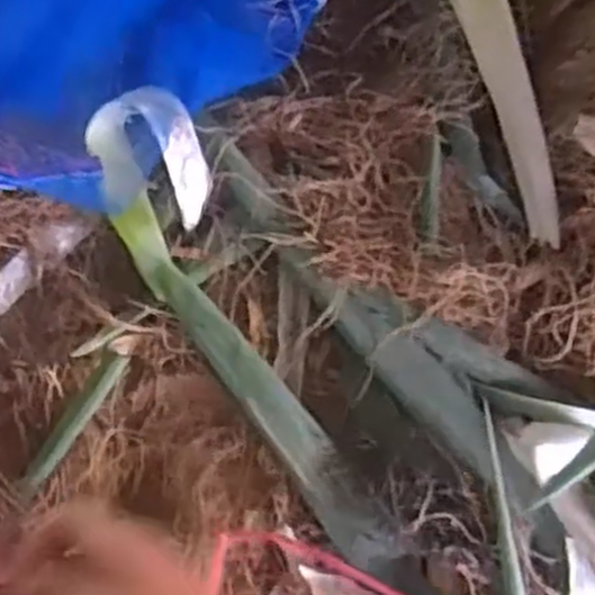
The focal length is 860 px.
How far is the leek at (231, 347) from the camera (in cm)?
55.7
